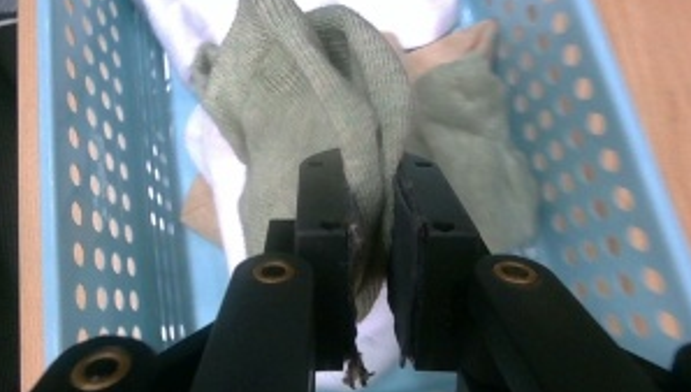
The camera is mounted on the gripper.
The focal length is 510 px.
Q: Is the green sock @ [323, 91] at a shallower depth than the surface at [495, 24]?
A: yes
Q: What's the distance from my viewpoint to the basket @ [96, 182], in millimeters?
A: 200 mm
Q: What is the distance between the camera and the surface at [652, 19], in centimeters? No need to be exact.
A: 29 cm
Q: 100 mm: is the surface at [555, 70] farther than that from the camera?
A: yes
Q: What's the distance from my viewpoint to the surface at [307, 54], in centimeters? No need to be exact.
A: 10 cm
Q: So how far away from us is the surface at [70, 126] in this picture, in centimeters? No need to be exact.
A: 18 cm
